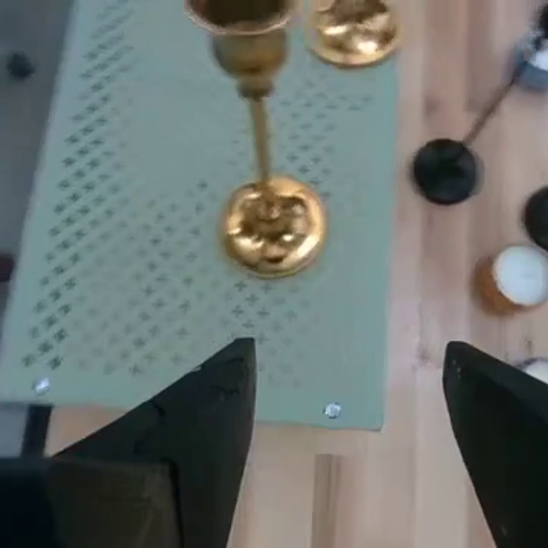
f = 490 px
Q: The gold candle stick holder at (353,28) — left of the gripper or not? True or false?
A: false
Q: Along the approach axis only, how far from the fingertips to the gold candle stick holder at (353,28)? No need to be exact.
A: Around 27 centimeters forward.
